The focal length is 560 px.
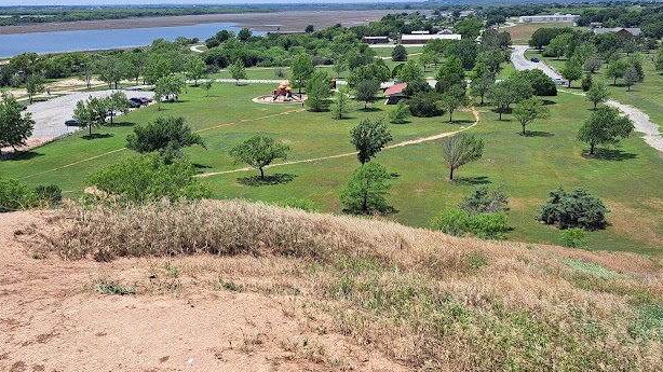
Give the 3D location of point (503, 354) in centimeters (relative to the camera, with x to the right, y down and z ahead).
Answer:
(307, 301, 972)

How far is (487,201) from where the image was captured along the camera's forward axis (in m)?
40.0

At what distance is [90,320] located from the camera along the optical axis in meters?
11.0

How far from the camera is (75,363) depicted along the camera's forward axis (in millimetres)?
9588

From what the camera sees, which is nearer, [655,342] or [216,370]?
[216,370]

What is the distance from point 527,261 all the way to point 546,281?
3585 millimetres

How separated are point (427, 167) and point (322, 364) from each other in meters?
45.6

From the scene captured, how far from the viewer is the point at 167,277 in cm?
1345

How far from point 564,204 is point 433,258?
26.0m

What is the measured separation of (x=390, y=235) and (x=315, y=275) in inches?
174

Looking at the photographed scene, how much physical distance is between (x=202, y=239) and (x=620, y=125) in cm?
5449

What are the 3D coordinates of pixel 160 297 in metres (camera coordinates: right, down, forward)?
(-3.70, 2.41, 12.15)

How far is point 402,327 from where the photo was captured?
10883 mm

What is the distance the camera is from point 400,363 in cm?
982

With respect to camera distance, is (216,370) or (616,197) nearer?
(216,370)

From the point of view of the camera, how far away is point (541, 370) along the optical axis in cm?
914

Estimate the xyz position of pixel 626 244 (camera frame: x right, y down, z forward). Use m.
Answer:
(19.07, 3.76, 35.00)

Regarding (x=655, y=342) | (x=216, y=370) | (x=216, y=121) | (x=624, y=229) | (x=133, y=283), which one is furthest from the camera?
(x=216, y=121)

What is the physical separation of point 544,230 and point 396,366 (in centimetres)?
3133

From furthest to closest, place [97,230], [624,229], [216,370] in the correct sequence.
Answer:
[624,229], [97,230], [216,370]

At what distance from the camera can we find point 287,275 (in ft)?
46.6

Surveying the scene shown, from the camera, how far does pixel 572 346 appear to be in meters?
10.2

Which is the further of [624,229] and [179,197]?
[624,229]
